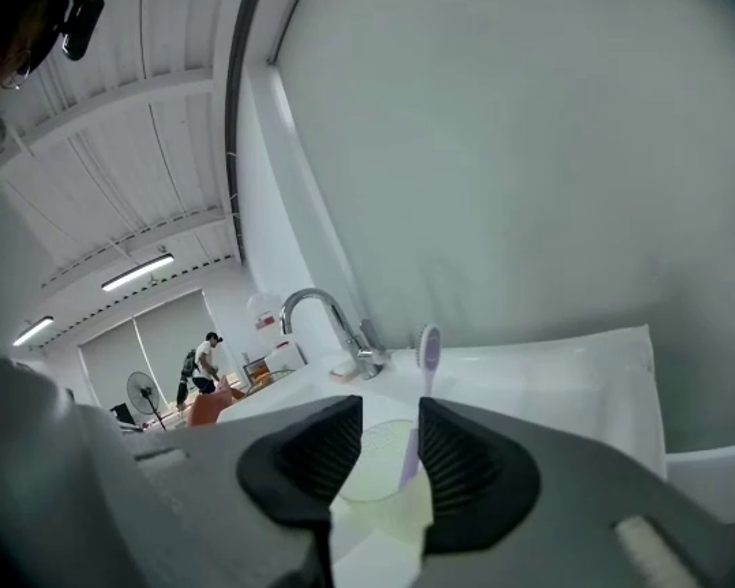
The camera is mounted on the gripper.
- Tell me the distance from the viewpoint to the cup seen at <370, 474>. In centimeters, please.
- Close to 23.6 centimeters.
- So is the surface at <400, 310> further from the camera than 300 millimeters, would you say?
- Yep
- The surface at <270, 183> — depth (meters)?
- It's 0.831 meters away.
